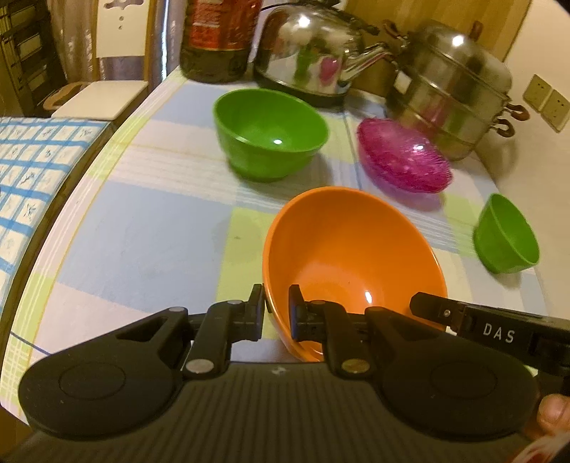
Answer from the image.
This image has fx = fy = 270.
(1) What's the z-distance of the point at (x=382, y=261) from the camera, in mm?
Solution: about 216 mm
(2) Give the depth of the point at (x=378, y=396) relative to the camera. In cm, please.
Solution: about 4.8 cm
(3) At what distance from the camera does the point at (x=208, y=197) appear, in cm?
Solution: about 31.6 cm
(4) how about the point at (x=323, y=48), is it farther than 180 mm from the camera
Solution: yes
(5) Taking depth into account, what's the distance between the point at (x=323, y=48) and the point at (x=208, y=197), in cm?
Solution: about 36.7 cm
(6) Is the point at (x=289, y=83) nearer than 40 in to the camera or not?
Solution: yes
